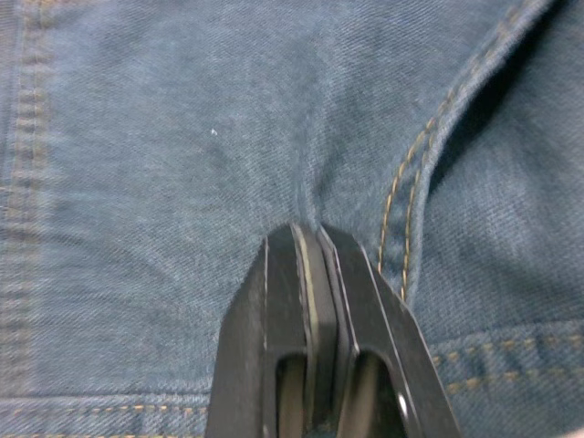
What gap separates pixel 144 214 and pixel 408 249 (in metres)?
0.08

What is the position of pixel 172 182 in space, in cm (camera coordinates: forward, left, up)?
(11.2, 3.7, 1.1)

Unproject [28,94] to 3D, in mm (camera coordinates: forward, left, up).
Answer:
(131, 96, 46)

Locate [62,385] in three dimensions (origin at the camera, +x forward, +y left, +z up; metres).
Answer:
(0.094, 0.060, -0.044)

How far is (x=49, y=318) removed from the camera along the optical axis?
0.10 metres

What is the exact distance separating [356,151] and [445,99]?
0.03 m

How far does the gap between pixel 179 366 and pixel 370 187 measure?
0.07 metres

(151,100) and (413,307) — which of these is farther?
(151,100)

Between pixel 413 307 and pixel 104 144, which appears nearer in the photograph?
pixel 413 307

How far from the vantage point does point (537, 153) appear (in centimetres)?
8.1

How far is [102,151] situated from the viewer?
0.12m

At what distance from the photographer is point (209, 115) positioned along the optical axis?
0.11 m

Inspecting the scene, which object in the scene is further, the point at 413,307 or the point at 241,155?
the point at 241,155

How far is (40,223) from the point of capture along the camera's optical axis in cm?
11.4

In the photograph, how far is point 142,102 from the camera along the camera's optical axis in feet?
0.40

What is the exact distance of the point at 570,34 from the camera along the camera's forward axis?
80 mm

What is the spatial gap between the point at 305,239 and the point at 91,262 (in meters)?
0.07

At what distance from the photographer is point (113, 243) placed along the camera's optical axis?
4.27 inches

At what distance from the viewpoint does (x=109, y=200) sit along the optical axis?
0.373ft

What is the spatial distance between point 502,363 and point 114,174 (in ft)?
0.39

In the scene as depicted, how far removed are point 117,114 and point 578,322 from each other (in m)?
0.14

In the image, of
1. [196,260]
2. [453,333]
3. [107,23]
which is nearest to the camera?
[453,333]

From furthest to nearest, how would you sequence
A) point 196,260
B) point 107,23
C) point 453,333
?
1. point 107,23
2. point 196,260
3. point 453,333
